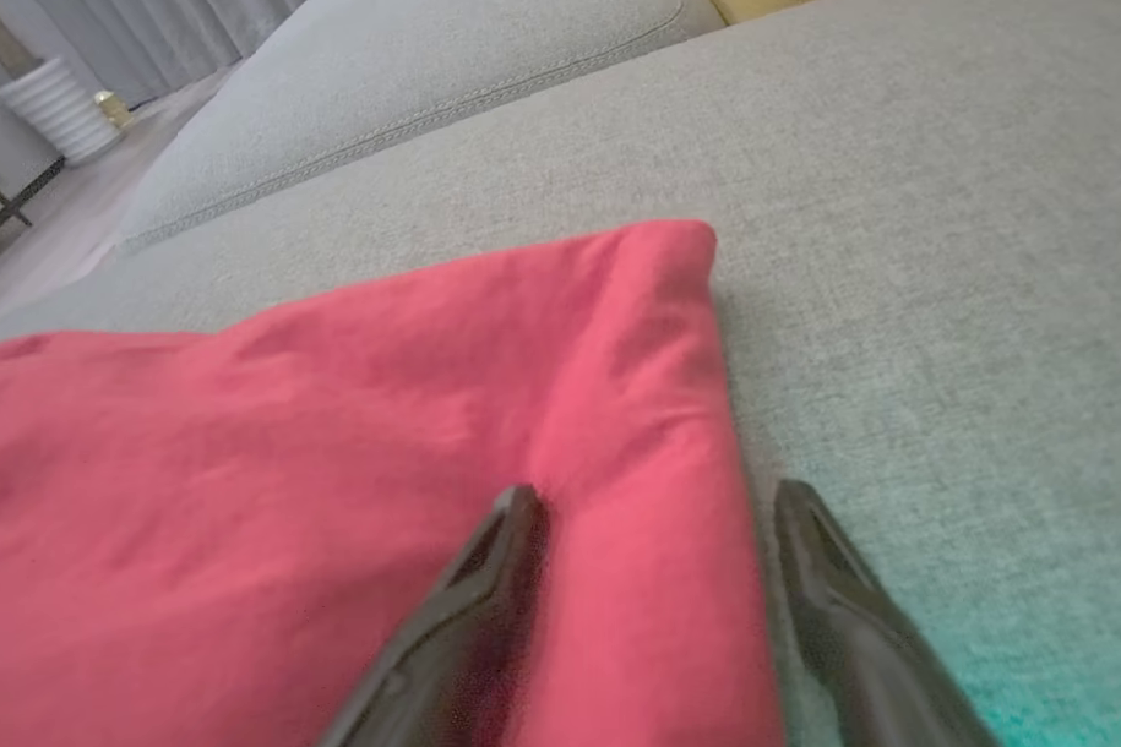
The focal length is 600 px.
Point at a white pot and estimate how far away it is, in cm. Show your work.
Position in the image: (45, 97)
Opposite edges: (37, 131), (86, 91)
Span in pixels = √((86 - 37)² + (131 - 91)²) = 63 px
Physical span ≈ 26.9 cm
Distance from the camera = focal length × physical span / span in pixels = 600 × 26.9 / 63 = 256.2 cm
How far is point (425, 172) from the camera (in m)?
0.23
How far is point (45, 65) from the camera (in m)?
2.37
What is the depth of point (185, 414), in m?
0.10
